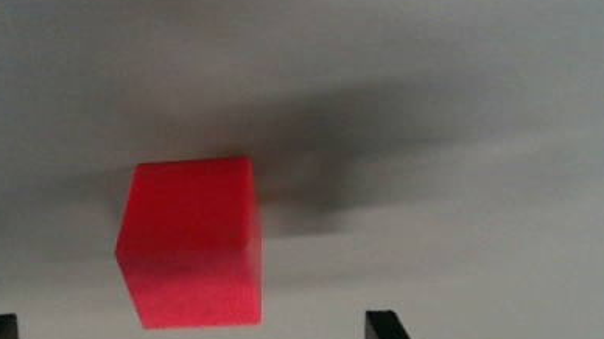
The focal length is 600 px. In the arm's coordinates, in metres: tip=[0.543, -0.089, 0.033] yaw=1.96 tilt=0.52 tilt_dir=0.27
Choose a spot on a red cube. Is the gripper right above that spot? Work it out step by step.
Red cube: at (189, 240)
Spot straight below the gripper: (195, 303)
Offset right in the picture ≈ -0.001 m
Offset up in the picture ≈ 0.020 m
Picture right, in the arm's axes = (cos(yaw), sin(yaw)) = (cos(1.96), sin(1.96)) = (-0.379, 0.925)
Picture up, in the arm's axes = (-sin(yaw), cos(yaw)) = (-0.925, -0.379)
Move = offset right · picture right + offset up · picture up = -0.001 · (-0.379, 0.925) + 0.020 · (-0.925, -0.379) = (-0.018, -0.009) m
New position = tip + move = (0.543, -0.089) + (-0.018, -0.009) = (0.525, -0.098) m
Length of the move = √((-0.018)² + (-0.009)²) = 0.02012 m
Lined up (within 0.02 m)? 0.02012 ≥ 0.02, so no
